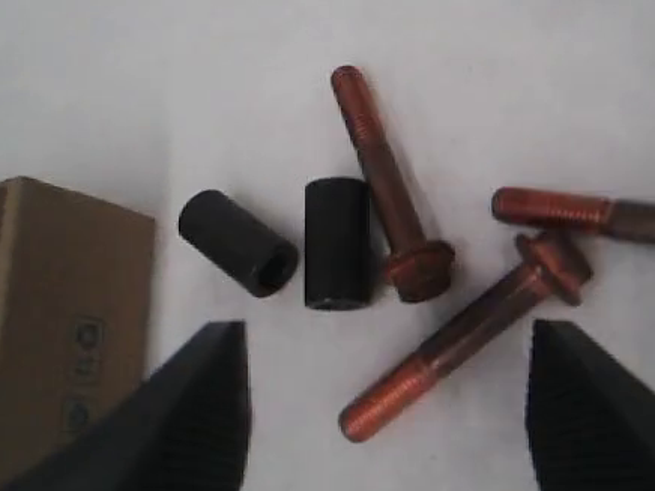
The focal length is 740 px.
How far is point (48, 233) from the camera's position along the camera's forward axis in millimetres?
214

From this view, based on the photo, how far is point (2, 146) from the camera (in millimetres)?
307

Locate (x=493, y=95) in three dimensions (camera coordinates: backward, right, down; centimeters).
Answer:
(-21.0, 4.8, -4.3)

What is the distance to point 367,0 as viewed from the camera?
23.9 cm

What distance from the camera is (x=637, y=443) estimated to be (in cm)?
8.0

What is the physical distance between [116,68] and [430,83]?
13.1cm

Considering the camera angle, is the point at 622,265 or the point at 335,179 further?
the point at 335,179

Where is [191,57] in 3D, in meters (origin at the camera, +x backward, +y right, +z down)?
(-0.270, -0.049, -0.068)

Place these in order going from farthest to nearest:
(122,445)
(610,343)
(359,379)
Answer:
(359,379), (610,343), (122,445)

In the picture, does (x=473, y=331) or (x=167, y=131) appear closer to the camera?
(x=473, y=331)

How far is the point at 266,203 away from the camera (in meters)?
0.239

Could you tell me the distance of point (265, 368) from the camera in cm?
22.7

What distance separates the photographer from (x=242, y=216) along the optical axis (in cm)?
23.1

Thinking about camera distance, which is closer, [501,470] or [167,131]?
[501,470]

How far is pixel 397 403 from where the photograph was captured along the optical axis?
198 millimetres

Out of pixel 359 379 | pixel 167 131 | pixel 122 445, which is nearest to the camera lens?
pixel 122 445

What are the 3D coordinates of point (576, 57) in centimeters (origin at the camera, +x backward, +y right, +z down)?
(-20.0, 6.9, -5.2)

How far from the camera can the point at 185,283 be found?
248 mm

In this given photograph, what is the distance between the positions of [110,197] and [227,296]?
6.6cm

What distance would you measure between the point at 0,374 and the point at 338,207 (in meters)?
0.095

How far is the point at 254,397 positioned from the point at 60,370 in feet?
0.177

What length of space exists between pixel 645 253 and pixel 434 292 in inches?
2.15

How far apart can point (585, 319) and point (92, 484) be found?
13.9cm
